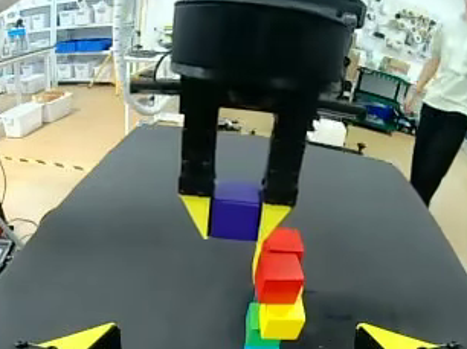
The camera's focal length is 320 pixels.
Q1. How wide is the purple cube @ x=234, y=220, so I know how far to open the claw?
A1. 3.0 cm.

Q2. Now find how far the purple cube @ x=234, y=220 is from the yellow cube @ x=281, y=322.
A2. 9.2 cm.

Q3. distance from camera to the yellow cube @ x=281, y=322?
A3. 24.1 cm.

Q4. what depth is the purple cube @ x=234, y=220 at
A4. 21.1 cm.

